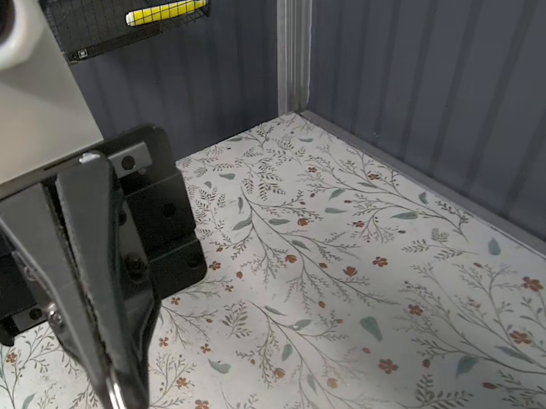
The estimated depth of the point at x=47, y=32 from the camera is 11.4 centimetres.
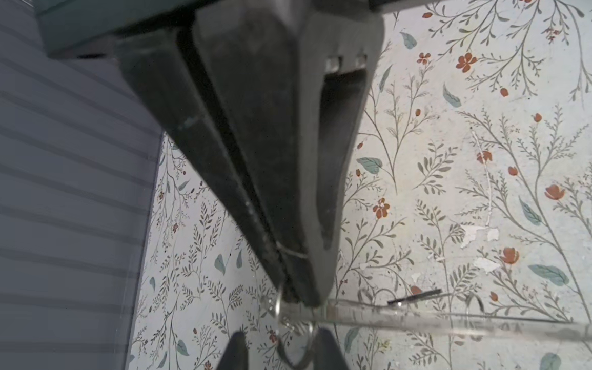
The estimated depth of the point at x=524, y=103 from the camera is 30.9 centimetres.
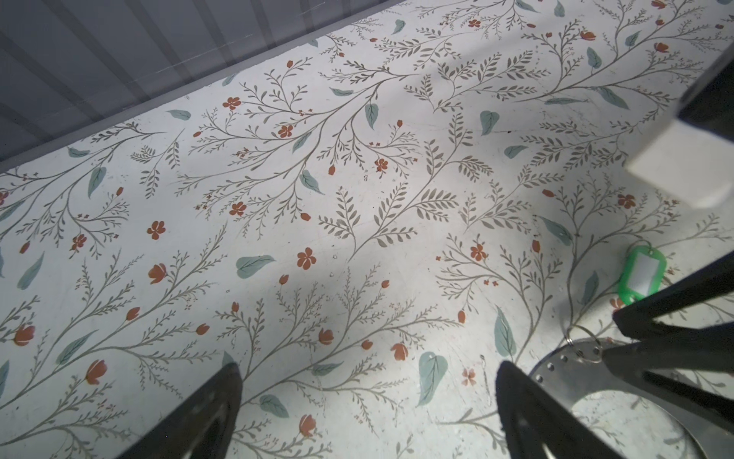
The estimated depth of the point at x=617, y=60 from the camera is 28.0 centimetres.
